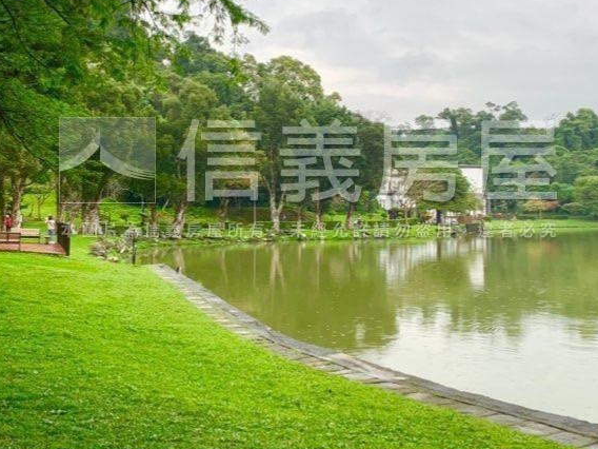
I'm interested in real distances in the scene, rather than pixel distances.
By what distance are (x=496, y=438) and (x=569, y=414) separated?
2.36 metres

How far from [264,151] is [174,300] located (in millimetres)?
24958

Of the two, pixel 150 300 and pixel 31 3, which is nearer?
pixel 31 3

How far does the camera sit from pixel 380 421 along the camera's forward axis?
6187 mm

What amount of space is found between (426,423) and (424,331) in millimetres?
6303

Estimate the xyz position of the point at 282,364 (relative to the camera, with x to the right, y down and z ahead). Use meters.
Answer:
(-0.19, 1.66, 8.93)

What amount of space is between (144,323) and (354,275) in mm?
10905

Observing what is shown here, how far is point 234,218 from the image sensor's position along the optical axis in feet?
138

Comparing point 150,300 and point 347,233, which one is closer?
point 150,300

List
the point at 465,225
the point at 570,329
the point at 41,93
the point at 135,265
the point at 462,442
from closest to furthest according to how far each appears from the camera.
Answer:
the point at 462,442 → the point at 41,93 → the point at 570,329 → the point at 135,265 → the point at 465,225

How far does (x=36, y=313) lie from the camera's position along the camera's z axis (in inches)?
444

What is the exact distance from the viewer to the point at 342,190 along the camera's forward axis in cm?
4174

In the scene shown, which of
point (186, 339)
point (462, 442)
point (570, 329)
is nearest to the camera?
point (462, 442)

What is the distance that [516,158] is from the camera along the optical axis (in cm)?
5942

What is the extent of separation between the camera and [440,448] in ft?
18.0

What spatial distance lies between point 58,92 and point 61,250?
14.6 metres

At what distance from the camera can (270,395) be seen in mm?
6986

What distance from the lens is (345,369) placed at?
29.2 feet

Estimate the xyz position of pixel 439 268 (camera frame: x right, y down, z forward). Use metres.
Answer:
(4.55, 1.40, 23.99)

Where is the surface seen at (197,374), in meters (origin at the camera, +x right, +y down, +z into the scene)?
(-1.06, 1.56, 7.80)

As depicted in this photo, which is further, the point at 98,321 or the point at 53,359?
the point at 98,321

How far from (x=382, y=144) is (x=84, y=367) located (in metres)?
35.2

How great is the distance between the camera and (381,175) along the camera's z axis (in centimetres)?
4320
